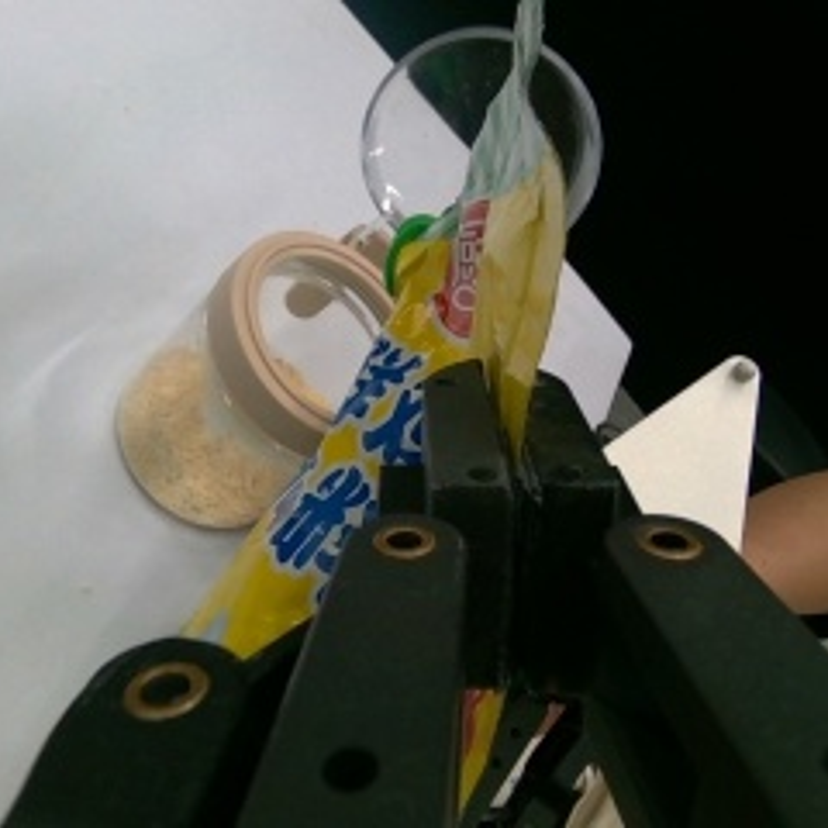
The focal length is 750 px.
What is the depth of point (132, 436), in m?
0.29
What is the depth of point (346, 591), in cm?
6.7
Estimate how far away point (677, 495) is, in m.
0.18
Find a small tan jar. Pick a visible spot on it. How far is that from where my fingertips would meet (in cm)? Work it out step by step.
Where the fingertips would meet: pixel (481, 427), depth ≈ 11.2 cm
Small tan jar: pixel (222, 419), depth ≈ 23.9 cm
Forward = object depth - fingertip depth = 23.9 - 11.2 = 12.7 cm
Right of the fingertips ≈ -7.1 cm
Down from the fingertips ≈ -0.1 cm
Straight-line distance = sqrt(forward^2 + right^2 + down^2) = sqrt(12.7^2 + (-7.1)^2 + (-0.1)^2) = 14.6 cm
